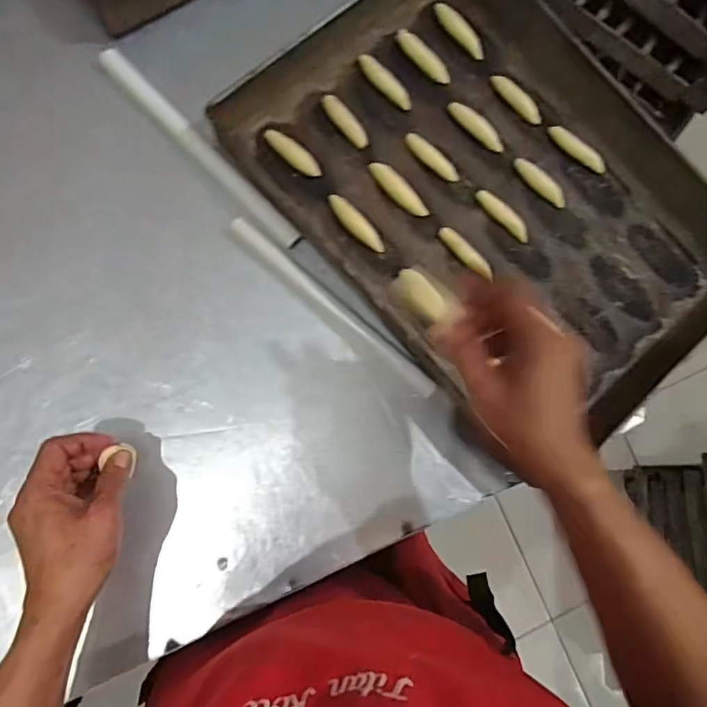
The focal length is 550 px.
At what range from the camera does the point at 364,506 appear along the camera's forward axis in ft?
1.842

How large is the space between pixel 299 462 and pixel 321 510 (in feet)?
0.174

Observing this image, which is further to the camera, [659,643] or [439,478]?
[439,478]

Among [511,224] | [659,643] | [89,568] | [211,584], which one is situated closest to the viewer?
[659,643]

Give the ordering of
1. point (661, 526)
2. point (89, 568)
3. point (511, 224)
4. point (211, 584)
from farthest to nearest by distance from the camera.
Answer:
1. point (661, 526)
2. point (511, 224)
3. point (211, 584)
4. point (89, 568)

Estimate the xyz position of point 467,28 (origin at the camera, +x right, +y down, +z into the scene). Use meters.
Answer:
(0.130, -0.370, 0.625)

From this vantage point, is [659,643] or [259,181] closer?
[659,643]

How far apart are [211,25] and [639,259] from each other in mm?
562

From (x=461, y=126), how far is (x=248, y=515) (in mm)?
484

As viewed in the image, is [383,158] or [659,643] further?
[383,158]

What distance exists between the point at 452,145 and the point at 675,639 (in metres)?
0.505

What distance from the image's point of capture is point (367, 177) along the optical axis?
2.000ft

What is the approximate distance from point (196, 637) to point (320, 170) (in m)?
0.492

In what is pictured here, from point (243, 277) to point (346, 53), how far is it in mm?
285

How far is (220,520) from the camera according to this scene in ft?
1.785

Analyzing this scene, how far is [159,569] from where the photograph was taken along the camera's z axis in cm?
53.1

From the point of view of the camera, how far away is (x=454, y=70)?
641 mm

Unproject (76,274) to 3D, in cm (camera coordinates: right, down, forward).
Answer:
(-28.8, -8.2, 56.9)

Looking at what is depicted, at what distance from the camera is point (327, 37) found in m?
0.610

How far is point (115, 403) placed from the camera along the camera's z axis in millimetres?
544

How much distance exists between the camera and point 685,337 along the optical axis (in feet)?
1.858

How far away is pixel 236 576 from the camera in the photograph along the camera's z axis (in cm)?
53.7

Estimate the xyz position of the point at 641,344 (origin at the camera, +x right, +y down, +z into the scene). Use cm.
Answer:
(32.4, -1.1, 61.6)
